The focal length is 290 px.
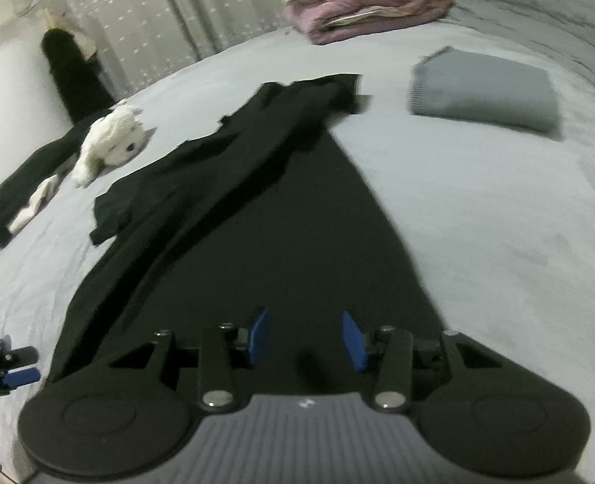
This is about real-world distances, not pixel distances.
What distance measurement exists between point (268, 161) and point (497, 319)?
26.3cm

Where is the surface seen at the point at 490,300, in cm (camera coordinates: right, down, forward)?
(12.9, 3.9, 16.3)

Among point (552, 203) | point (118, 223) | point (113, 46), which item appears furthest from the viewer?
point (113, 46)

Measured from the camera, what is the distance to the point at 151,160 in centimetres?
50.0

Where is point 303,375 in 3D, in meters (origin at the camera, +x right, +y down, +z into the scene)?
(0.003, 0.079, 0.161)

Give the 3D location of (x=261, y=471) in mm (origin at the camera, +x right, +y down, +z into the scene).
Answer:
(-6, 39, 39)

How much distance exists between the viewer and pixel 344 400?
0.058 meters

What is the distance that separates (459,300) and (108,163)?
2.263 ft

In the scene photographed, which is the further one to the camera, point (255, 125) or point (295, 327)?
point (255, 125)

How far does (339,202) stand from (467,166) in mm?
135

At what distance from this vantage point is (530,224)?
183 millimetres

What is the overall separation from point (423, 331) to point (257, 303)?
122 millimetres

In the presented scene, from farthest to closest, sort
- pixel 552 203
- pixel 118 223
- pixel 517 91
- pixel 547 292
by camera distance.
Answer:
pixel 118 223, pixel 517 91, pixel 552 203, pixel 547 292

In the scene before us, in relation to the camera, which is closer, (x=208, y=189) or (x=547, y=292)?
(x=547, y=292)

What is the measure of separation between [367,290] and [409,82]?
369 millimetres

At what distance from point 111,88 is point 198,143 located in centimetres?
243.7

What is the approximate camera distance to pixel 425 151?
0.277 m

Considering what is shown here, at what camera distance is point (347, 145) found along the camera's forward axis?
1.056ft

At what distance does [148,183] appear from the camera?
39.8 cm

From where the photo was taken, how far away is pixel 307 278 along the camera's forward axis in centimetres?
21.8

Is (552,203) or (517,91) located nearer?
(552,203)

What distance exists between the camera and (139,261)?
0.269 meters

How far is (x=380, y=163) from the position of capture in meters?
0.285
